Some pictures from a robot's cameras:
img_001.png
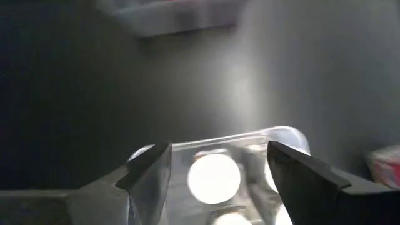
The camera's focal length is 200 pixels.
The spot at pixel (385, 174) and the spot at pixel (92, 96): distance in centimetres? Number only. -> 43.8
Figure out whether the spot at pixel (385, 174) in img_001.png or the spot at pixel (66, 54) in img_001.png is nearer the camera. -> spot at pixel (385, 174) in img_001.png
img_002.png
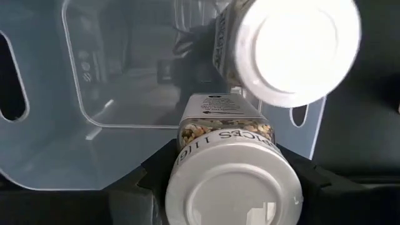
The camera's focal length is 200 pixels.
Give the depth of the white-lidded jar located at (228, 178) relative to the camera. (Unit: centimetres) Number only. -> 6.7
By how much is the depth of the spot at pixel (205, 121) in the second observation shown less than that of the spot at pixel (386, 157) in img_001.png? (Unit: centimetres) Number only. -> 19.0
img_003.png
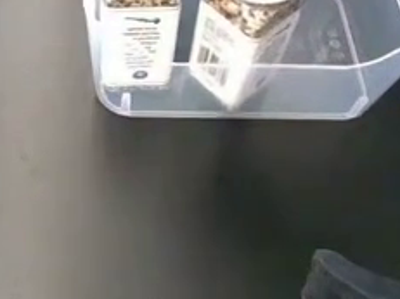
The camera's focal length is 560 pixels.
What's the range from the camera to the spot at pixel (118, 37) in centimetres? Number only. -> 31.6
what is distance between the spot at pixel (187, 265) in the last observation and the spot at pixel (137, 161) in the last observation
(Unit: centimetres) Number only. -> 7.2
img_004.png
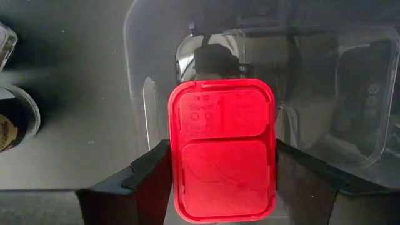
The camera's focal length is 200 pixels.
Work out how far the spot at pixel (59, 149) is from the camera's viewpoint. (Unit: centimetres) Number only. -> 19.4
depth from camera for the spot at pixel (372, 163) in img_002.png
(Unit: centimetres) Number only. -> 24.4
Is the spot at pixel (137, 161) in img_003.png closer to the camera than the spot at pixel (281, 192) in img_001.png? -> Nope
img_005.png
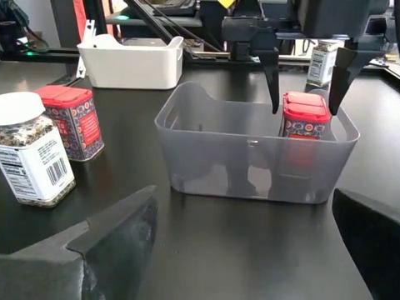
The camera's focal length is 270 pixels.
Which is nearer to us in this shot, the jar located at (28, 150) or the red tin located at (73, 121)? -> jar
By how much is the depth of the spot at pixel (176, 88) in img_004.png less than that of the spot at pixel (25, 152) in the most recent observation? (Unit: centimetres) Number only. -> 17.7
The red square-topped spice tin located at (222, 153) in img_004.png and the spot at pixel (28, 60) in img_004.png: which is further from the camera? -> spot at pixel (28, 60) in img_004.png
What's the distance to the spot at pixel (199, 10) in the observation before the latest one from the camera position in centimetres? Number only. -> 16.5
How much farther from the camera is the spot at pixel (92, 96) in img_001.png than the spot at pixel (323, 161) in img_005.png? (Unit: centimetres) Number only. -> 6.3
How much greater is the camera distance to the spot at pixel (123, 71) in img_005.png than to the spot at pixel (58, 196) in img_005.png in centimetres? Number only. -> 28.4
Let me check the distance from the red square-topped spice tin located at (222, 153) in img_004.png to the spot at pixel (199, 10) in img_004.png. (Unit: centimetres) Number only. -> 12.7
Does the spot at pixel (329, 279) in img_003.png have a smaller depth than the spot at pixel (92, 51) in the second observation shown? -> Yep
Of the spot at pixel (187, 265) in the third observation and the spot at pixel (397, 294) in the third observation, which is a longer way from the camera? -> spot at pixel (187, 265) in the third observation
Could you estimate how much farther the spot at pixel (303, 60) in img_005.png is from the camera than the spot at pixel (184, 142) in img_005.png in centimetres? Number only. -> 49.4
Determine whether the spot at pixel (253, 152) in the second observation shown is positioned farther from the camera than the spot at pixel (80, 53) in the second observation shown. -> Nope
